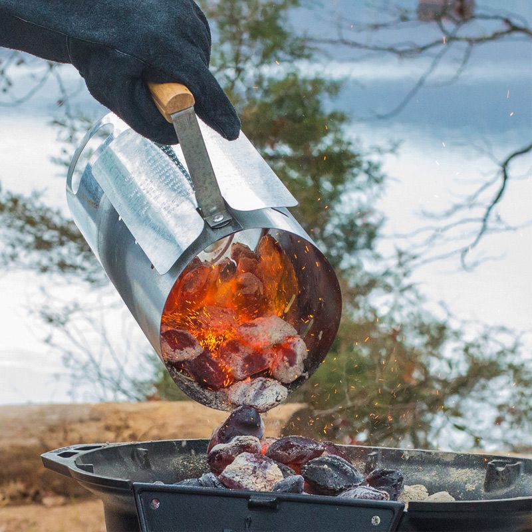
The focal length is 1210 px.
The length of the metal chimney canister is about 30.8 cm.
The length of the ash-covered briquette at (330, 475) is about 5.6 cm.
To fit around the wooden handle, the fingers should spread 3.1 cm.
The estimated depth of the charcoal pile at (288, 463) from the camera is 113.0 cm.
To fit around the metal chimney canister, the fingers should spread 19.1 cm.
